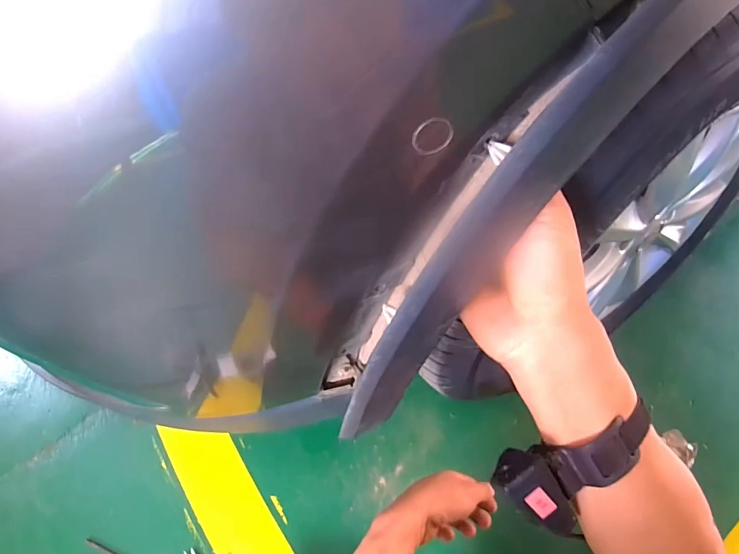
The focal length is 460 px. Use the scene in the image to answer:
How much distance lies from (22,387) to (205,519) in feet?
1.773

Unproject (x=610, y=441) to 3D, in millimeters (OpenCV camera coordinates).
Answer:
(141, 94, 231)

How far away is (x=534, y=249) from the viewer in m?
0.235

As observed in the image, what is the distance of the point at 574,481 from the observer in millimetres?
247

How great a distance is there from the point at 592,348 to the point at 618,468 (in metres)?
0.077

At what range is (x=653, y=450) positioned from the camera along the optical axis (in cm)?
23.6

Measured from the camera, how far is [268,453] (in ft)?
2.400

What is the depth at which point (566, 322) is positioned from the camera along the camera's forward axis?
0.779ft

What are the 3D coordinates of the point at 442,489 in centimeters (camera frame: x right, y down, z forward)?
(6.9, 20.1, 40.2)

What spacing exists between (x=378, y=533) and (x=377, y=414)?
121mm

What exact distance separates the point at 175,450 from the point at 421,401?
44.4 cm

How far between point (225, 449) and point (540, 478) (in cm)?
62.1

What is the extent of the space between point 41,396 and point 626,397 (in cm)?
102.4

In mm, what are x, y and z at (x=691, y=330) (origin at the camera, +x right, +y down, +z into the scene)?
(660, 94, 775)

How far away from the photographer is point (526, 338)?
0.247 metres

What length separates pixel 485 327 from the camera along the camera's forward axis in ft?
0.862

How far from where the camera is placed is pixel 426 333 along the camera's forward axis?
26.3 centimetres

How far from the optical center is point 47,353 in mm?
468
